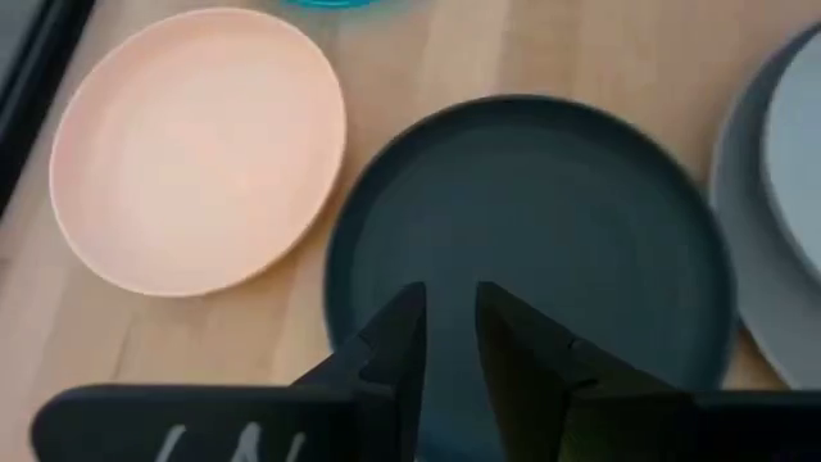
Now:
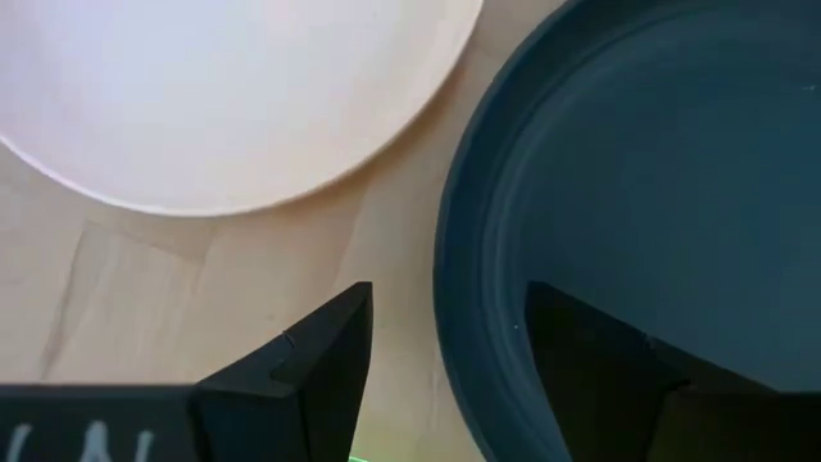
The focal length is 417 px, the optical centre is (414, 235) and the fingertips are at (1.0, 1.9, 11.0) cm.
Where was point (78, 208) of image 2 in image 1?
[127, 304]
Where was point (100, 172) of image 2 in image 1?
[141, 278]
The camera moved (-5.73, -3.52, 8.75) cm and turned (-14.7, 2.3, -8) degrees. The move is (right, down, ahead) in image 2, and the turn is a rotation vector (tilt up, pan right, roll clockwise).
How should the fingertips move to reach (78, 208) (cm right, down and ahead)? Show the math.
In image 1: (127, 304)
Lens distortion: small
Without the rotation = (127, 304) rotated by (14.7, -2.3, 8) degrees = (101, 154)
Parallax in y = 154 - 208 = -54 px
Pixels from centre = 154 - 235 = -81 px
Depth = (focal length * move down - pixels from centre * move ahead) / parallax = (417 * (-3.52) - (-81) * 8.75) / (-54) = (-1467.84 - (-708.75)) / (-54) = -759.09 / (-54) = 14.1 cm
Right of the camera = (x - centre x) * depth / focal length = (78 - 414) * 14.1 / 417 = -11.4 cm
Down from the camera = (y - centre y) * depth / focal length = (208 - 235) * 14.1 / 417 = -0.9 cm
Offset = (right, down, depth) - fingertips = (-11.4, -0.9, 14.1) - (1.0, 1.9, 11.0) = (-12.4, -2.8, 3.1) cm
Between the fingers? no
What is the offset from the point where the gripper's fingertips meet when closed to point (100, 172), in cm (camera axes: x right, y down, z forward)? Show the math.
In image 1: (141, 278)
Lens distortion: small
Without the rotation = (141, 278) rotated by (14.7, -2.3, 8) degrees = (115, 129)
Parallax in y = 129 - 172 = -43 px
Pixels from centre = 129 - 235 = -106 px
Depth = (focal length * move down - pixels from centre * move ahead) / parallax = (417 * (-3.52) - (-106) * 8.75) / (-43) = (-1467.84 - (-927.5)) / (-43) = -540.34 / (-43) = 12.6 cm
Right of the camera = (x - centre x) * depth / focal length = (100 - 414) * 12.6 / 417 = -9.5 cm
Down from the camera = (y - centre y) * depth / focal length = (172 - 235) * 12.6 / 417 = -1.9 cm
Offset = (right, down, depth) - fingertips = (-9.5, -1.9, 12.6) - (1.0, 1.9, 11.0) = (-10.5, -3.8, 1.6) cm
Between the fingers? no
